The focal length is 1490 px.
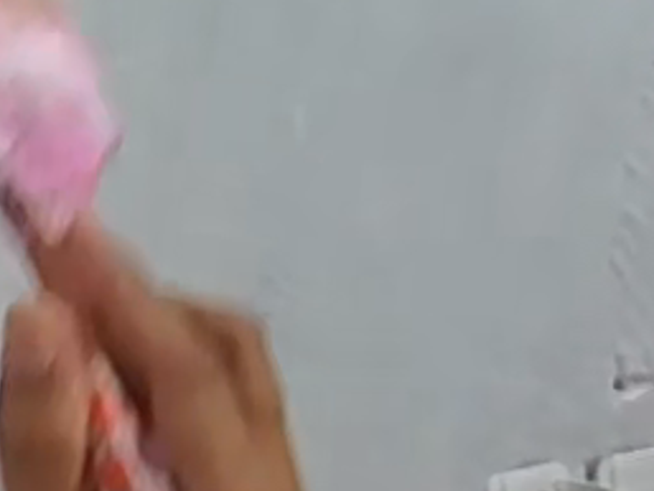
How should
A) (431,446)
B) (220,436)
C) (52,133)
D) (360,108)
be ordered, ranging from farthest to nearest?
1. (431,446)
2. (360,108)
3. (52,133)
4. (220,436)

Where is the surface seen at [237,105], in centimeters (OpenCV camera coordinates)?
(-3.6, -5.6, 60.0)

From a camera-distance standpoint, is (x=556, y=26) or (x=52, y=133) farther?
(x=556, y=26)

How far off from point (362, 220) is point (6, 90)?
306 millimetres

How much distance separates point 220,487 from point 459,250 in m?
0.39

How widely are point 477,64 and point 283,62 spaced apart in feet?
0.41

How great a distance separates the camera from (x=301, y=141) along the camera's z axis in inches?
24.91

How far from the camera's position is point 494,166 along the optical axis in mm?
727

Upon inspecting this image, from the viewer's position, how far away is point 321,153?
64.3cm

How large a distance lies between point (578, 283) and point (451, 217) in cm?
11.7

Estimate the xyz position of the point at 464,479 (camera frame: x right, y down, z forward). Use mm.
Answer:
(69, 118, 754)

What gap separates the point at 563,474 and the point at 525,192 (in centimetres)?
15.9

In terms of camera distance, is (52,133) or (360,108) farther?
(360,108)

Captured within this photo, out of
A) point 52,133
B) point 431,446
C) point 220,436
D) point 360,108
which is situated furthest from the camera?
point 431,446

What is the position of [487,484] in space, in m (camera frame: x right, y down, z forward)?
(0.082, 0.122, 0.763)

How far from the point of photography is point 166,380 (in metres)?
0.35

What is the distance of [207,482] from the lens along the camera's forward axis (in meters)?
0.35

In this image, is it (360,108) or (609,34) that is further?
(609,34)

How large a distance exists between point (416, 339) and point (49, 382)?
0.39 metres

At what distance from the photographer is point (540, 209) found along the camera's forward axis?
76.5cm

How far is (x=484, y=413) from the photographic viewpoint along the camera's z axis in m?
0.76

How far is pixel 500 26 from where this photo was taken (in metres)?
0.70

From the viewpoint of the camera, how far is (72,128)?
393mm
